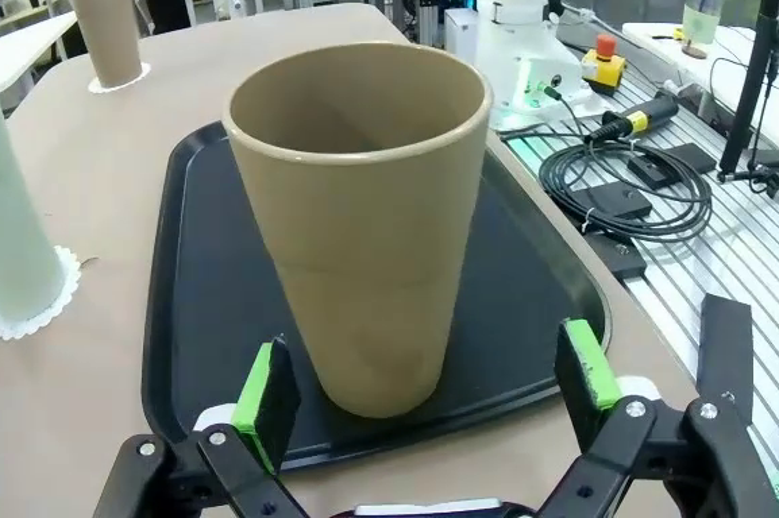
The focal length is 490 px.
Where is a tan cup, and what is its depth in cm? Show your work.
Location: (361, 288)
Edge pixels: (272, 260), (477, 191)
Span in the image = √((477 - 272)² + (260 - 191)²) = 216 px
Real span ≈ 7.2 cm
Depth = focal length × real span / span in the image = 490 × 7.2 / 216 = 16.3 cm
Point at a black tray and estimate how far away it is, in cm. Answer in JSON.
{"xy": [218, 301], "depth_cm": 28.8}
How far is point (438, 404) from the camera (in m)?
0.23
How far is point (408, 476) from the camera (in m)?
0.20
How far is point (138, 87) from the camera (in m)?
0.58
